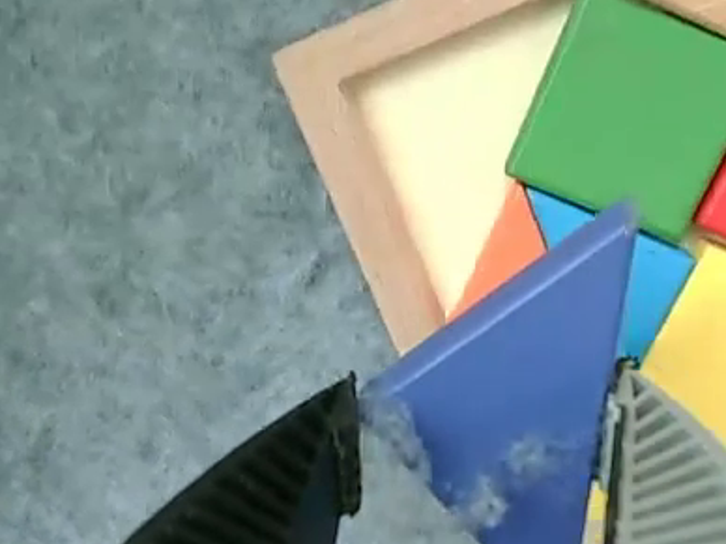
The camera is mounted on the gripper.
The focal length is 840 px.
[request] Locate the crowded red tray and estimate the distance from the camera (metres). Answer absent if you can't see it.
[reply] absent
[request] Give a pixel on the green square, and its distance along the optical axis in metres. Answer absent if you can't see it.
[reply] (640, 109), 0.149 metres
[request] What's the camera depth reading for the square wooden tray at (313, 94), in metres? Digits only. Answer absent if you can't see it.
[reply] 0.157
